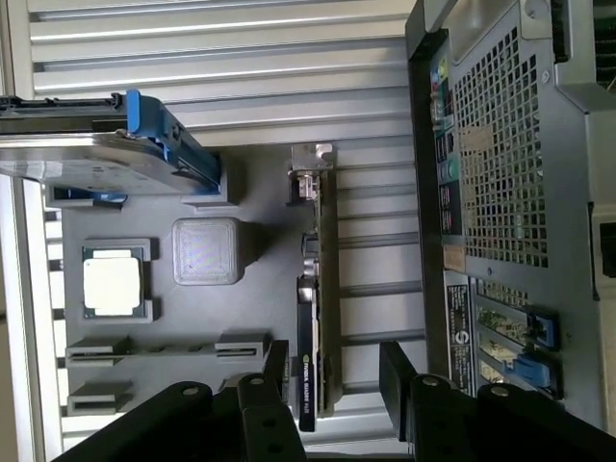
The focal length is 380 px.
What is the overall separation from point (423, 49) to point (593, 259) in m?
0.19

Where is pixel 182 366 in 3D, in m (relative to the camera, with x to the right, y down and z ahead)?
(-0.100, 0.104, 0.299)

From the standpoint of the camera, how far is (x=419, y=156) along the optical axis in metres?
0.28

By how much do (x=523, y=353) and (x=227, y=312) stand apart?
0.670 feet

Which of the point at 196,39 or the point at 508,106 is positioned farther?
the point at 196,39

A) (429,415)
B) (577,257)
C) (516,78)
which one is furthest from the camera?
(516,78)

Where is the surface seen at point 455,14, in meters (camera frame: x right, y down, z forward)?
(0.091, -0.136, 0.233)

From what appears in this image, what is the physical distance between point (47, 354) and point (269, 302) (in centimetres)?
18.7

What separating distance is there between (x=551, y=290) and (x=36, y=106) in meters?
0.22

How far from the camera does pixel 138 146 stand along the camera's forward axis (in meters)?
0.16

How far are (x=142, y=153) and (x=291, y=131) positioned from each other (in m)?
0.16

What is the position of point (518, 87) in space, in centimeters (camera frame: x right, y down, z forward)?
(9.7, -6.9, 17.5)

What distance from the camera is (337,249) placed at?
11.81 inches

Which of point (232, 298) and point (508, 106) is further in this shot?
point (232, 298)

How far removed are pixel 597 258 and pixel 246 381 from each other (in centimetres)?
12.9

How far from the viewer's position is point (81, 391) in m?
0.28

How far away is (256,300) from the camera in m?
0.30

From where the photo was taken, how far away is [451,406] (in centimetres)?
9.6

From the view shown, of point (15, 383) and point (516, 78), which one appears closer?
point (516, 78)

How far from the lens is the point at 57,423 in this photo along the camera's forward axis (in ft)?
1.01

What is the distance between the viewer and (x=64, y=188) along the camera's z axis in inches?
10.15

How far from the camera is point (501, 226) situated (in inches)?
7.76

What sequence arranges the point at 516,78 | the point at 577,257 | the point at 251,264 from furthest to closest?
1. the point at 251,264
2. the point at 516,78
3. the point at 577,257
